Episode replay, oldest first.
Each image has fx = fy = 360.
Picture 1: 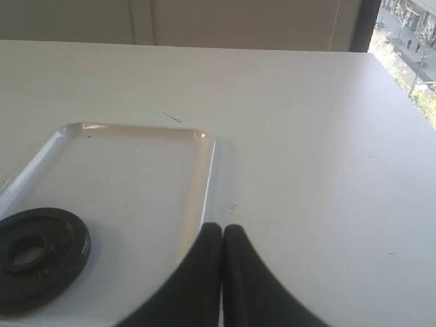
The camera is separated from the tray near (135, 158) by 0.411 m.
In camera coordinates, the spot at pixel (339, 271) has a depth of 0.300 m.
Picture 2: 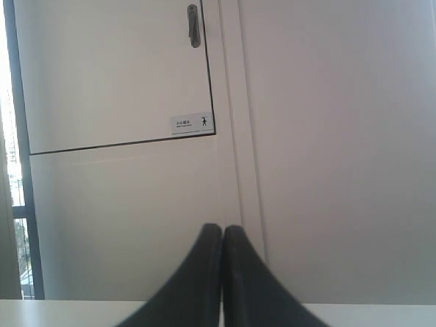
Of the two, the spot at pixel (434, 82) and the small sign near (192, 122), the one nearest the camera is the spot at pixel (434, 82).
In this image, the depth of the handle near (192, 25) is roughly 1.079 m.
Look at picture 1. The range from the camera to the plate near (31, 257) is 0.306 m.
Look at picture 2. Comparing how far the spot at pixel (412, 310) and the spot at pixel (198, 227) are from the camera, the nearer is the spot at pixel (412, 310).
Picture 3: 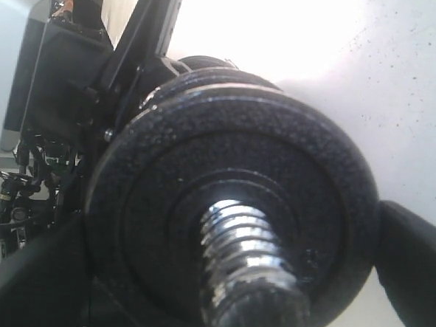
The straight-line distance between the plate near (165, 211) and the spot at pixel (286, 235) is 0.031 m.
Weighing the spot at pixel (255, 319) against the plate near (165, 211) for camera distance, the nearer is the spot at pixel (255, 319).
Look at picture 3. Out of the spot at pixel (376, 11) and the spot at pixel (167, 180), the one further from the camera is the spot at pixel (376, 11).
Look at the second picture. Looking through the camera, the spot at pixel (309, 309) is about 0.708 m away.
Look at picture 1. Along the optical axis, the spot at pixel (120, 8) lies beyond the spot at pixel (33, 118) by 0.456 m.
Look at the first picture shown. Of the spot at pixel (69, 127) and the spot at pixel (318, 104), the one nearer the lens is the spot at pixel (69, 127).
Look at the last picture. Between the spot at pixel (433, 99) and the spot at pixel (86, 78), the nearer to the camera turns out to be the spot at pixel (433, 99).
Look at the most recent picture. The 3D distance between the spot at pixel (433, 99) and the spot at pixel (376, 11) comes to 0.070 m.
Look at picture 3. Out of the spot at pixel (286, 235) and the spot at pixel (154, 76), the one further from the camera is the spot at pixel (154, 76).
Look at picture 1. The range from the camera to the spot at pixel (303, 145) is 0.439 m.
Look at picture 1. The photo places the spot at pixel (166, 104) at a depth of 0.513 m.
